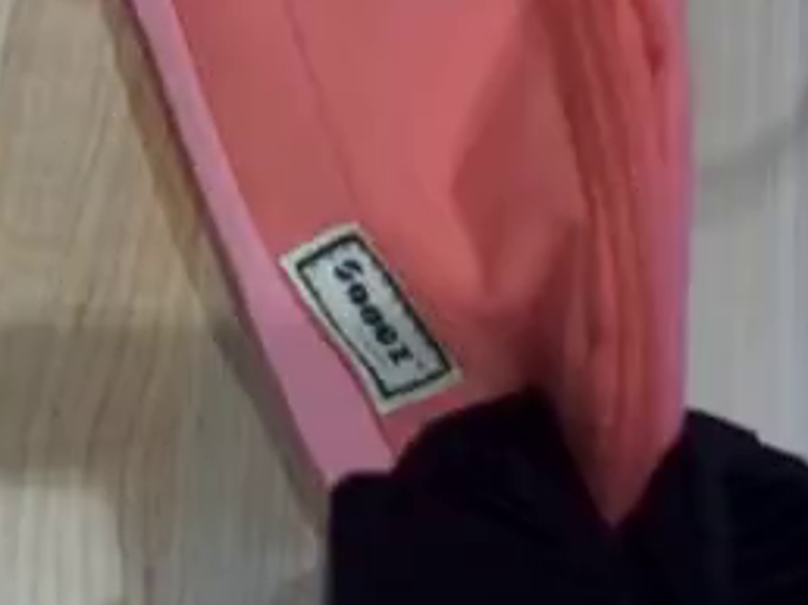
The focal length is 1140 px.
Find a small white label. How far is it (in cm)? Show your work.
Position in the image: (346, 280)
Edges: (317, 238), (423, 397)
Apparent size = √((423 - 317)² + (397 - 238)²) = 191 px
Actual size ≈ 3.4 cm
Depth = focal length · actual size / apparent size = 1140 · 3.4 / 191 = 20.3 cm
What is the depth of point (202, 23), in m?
0.21
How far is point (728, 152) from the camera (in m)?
0.28
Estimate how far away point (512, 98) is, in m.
0.19
